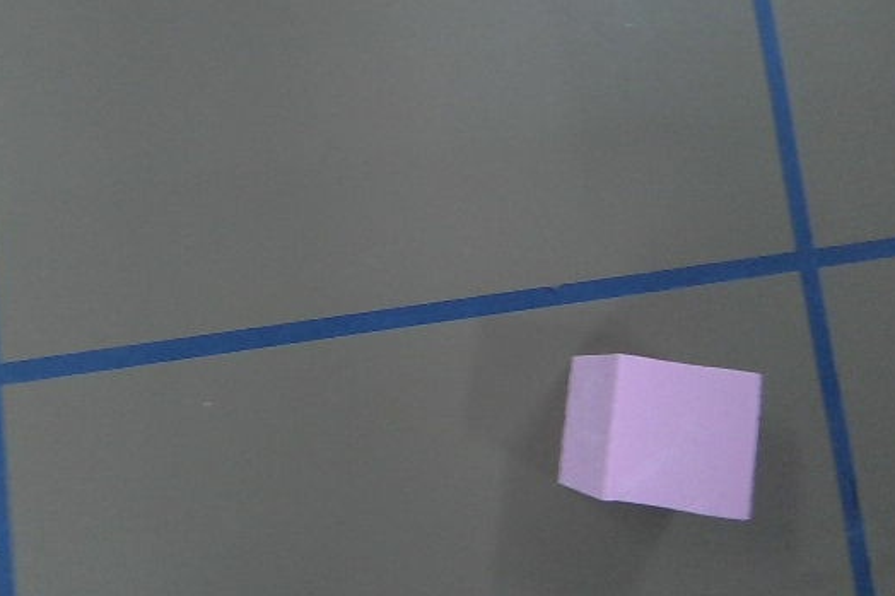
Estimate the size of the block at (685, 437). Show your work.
Actual size ≈ 7.9 cm
Edge pixels: (565, 420), (755, 447)
Size in pixels = √((755 - 565)² + (447 - 420)²) = 192 px
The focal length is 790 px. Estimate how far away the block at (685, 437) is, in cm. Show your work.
Distance = focal length · actual size / size in pixels = 790 · 7.9 / 192 = 32.5 cm
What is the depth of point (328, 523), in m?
0.355
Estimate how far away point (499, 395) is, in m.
0.368
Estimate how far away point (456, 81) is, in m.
0.382
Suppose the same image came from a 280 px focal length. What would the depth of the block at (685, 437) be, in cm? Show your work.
Distance = focal length · actual size / size in pixels = 280 · 7.9 / 192 = 11.5 cm
